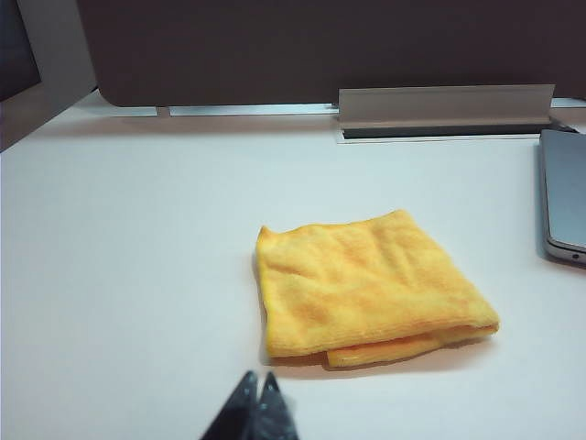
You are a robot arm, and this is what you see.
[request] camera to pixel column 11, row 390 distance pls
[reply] 26.8 cm
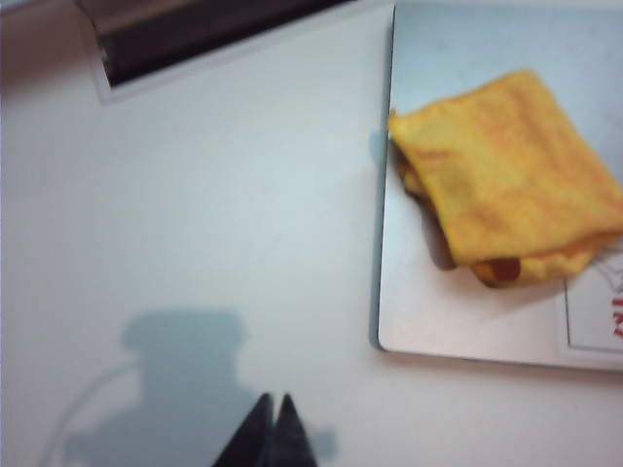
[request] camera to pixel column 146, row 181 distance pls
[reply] 40.7 cm
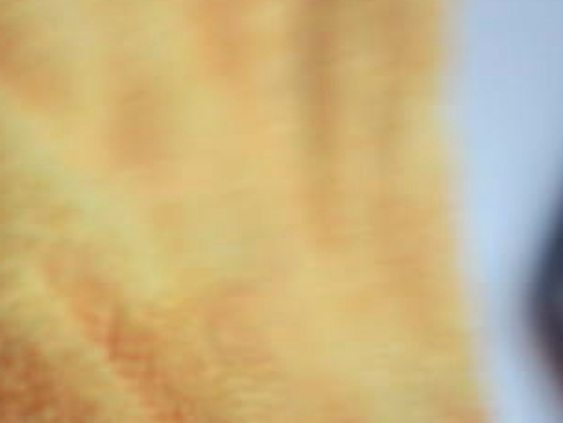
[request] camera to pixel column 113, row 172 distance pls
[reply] 13.8 cm
